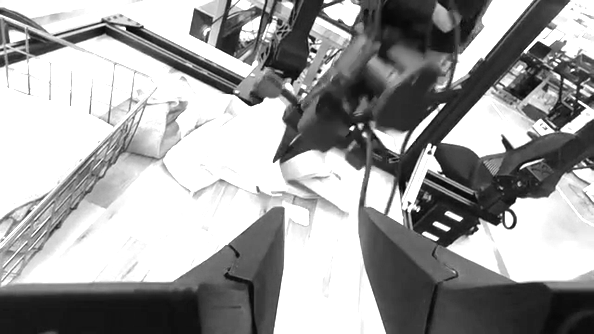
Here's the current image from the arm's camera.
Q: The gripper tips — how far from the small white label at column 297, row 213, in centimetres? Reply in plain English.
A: 39.3 centimeters in a straight line.
